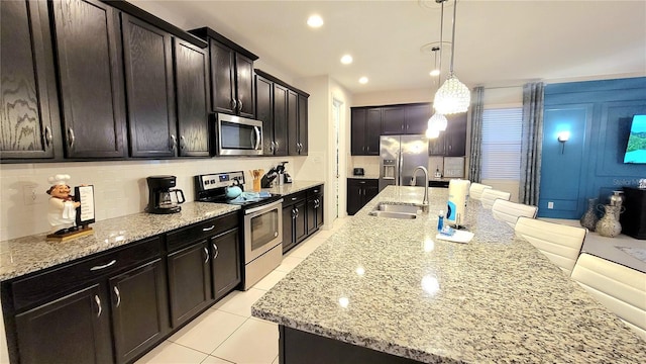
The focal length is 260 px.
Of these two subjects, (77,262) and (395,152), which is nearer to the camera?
(77,262)

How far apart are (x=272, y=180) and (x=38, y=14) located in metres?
2.92

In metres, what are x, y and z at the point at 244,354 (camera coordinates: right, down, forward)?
(-0.56, 1.24, 1.90)

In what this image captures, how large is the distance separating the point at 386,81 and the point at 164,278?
15.6 ft

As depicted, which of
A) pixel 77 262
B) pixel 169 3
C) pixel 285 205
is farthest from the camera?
pixel 285 205

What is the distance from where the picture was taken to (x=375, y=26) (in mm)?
2871

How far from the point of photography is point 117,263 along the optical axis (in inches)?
61.6

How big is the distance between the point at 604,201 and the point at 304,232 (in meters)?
5.50

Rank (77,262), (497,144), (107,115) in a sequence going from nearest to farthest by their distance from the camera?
(77,262) → (107,115) → (497,144)

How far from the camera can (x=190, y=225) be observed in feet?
6.71

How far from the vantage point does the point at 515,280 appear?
1.05 meters

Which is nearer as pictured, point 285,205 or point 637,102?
point 285,205

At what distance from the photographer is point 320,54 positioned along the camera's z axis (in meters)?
3.65

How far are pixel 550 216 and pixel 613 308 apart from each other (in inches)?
209

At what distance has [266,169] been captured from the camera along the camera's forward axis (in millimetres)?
4148

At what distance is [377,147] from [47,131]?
5.32 metres

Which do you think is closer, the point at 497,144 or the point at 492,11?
the point at 492,11

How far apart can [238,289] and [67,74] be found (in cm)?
220

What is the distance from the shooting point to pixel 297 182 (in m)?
4.70

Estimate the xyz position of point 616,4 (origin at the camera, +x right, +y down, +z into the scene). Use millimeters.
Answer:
(2747, -1659, 2477)

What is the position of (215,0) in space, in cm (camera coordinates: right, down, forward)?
(-96, -162, 236)

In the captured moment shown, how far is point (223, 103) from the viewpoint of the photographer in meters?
2.77

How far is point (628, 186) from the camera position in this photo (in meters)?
4.66
